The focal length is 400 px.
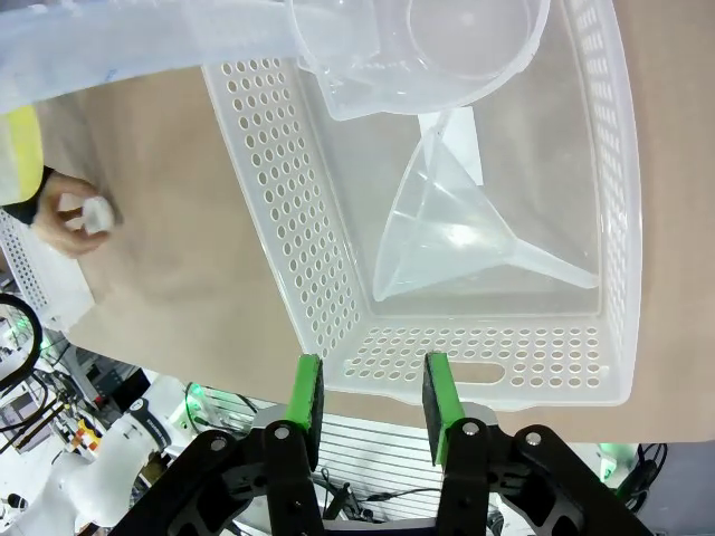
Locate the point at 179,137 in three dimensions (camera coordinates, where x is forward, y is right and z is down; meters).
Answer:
(0.337, -0.168, -0.127)

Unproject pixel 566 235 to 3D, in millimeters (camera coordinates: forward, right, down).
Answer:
(239, 135, -25)

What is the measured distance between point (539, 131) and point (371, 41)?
0.394ft

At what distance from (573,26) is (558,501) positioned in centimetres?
23.3

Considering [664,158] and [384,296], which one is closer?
[664,158]

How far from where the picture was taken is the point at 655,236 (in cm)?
21.0

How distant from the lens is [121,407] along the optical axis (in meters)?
1.991

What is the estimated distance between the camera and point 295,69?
10.21 inches

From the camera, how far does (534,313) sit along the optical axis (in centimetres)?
27.4

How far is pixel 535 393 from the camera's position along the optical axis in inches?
8.59

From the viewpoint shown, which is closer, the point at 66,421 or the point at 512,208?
the point at 512,208

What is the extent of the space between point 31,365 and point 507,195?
0.810 meters

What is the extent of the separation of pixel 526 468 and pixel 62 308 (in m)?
0.691

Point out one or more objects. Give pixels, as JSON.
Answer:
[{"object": "clear funnel", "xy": [448, 240]}, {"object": "clear beaker", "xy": [448, 46]}]

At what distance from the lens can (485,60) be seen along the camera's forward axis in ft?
0.693

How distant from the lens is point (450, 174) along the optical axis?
255mm

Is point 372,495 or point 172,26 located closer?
point 172,26

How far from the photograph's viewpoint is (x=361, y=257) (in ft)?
1.036
